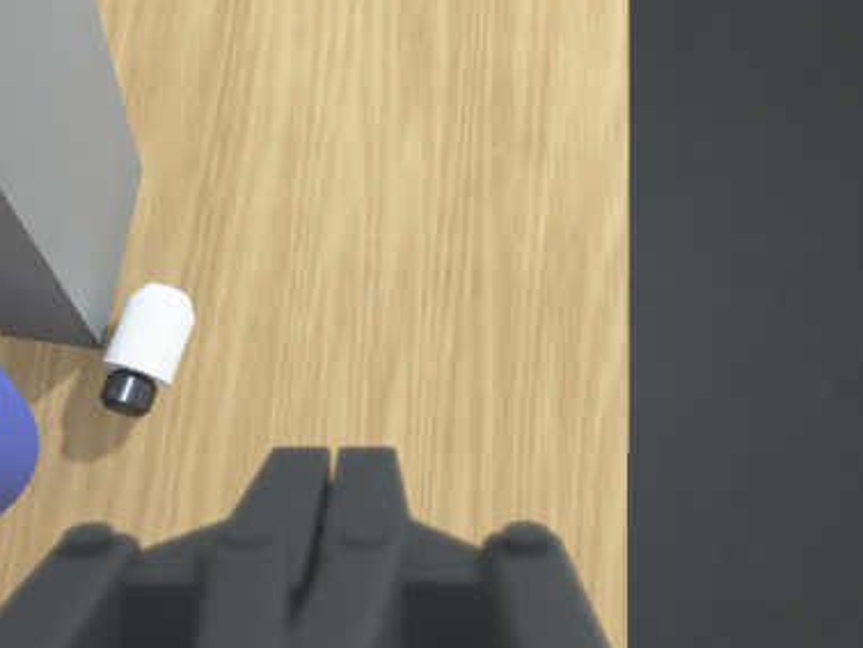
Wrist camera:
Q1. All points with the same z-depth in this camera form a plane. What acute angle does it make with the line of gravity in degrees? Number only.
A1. 73

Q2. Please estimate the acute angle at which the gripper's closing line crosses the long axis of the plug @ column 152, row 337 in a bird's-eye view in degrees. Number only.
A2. 74

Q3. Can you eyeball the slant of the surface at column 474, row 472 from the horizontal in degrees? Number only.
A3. 0

